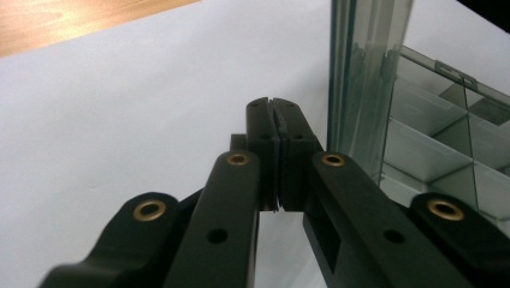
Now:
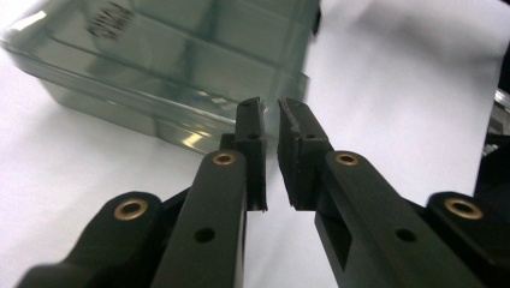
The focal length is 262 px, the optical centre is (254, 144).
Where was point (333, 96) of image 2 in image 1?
out of view
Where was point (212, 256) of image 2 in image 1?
on the gripper
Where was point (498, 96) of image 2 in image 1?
out of view
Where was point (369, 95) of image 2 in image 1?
out of view
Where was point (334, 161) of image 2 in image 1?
on the gripper
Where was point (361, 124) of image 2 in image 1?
out of view
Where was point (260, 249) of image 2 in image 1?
out of view
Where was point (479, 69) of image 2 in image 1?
out of view
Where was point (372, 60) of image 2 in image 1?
out of view
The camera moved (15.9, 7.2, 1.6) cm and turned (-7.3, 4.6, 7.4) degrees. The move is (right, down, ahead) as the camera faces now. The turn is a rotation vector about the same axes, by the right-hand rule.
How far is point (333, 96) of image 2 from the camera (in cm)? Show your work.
In image 1: out of view, so can't triangulate
Depth ≈ 20.8 cm
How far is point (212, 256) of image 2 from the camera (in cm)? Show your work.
In image 1: it moves with the camera, so can't triangulate
Depth ≈ 4.8 cm
